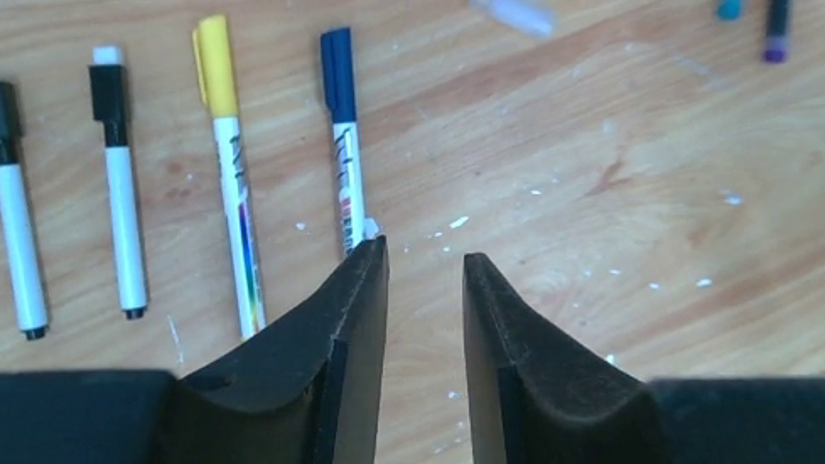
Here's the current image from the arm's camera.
Question: If the picture were rotated 270 degrees clockwise, would the yellow-capped pen at [210, 36] appear above or below the blue-ended pen at [780, 4]?
Answer: below

Question: If this photo were cut into a left photo and a right photo, which one, right or left, would the blue-ended pen at [780, 4] mostly fit into?
Answer: right

Question: Which way, right or left in the camera's view, would the yellow-capped pen at [210, 36] move if kicked on the side turned away from the blue-capped pen at [338, 66]?
Answer: right

